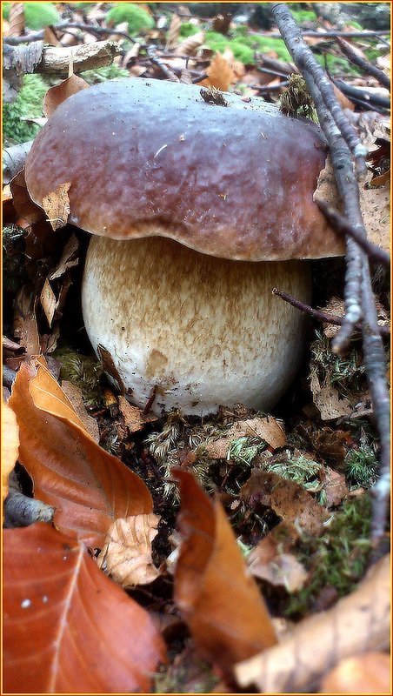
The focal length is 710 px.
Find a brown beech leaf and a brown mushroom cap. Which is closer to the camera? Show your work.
Brown beech leaf: at (217, 582), depth ≈ 15.5 cm
Brown mushroom cap: at (187, 170), depth ≈ 22.5 cm
Comparison: 15.5 < 22.5
Answer: brown beech leaf
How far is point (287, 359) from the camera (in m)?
0.293
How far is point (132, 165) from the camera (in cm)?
22.8
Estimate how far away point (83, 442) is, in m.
0.233
